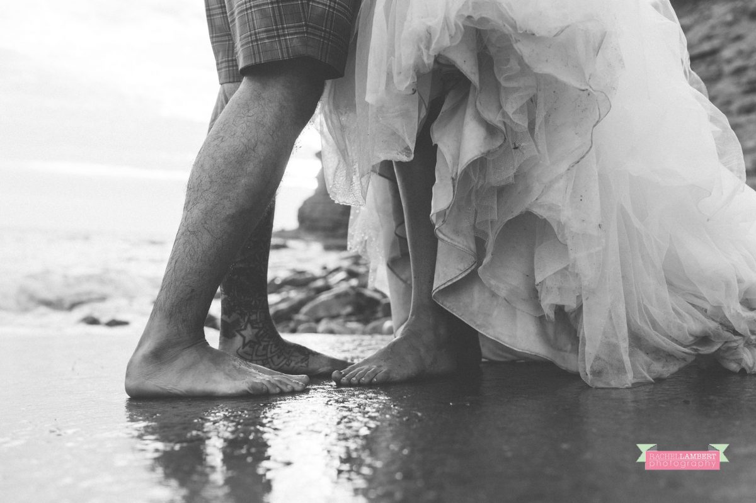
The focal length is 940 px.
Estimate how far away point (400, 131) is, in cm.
134.5
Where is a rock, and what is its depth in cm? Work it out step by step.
Location: (343, 303)
Edge pixels: (300, 310), (383, 296)
Apparent size = √((383 - 300)² + (310 - 296)²) = 84 px
True size ≈ 38.0 cm
Distance = focal length × true size / apparent size = 940 × 38.0 / 84 = 425.2 cm
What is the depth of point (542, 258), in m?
1.405
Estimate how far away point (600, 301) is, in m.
1.353
